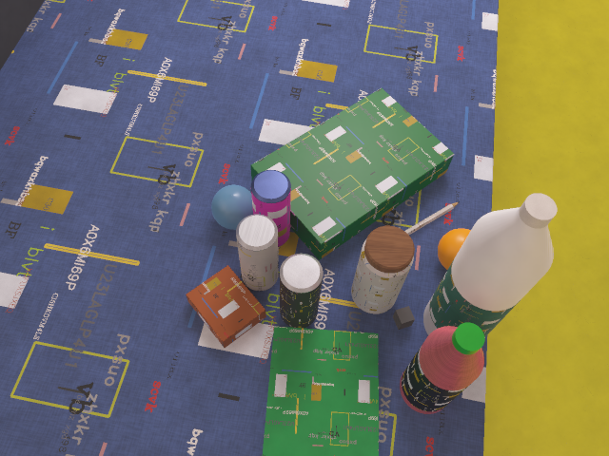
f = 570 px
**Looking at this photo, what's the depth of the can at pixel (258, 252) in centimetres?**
approx. 70.9 centimeters

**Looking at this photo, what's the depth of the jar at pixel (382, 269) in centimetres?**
approx. 68.6 centimeters

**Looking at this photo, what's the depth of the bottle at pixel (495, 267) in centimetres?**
approx. 58.1 centimeters

